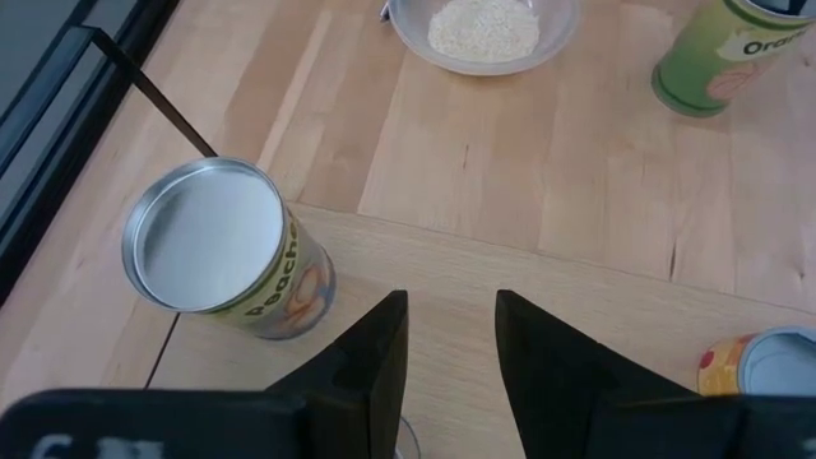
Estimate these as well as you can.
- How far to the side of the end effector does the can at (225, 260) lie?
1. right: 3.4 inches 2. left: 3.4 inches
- 2.
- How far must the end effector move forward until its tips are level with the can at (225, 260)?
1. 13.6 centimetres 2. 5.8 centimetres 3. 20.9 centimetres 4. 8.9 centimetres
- 2.
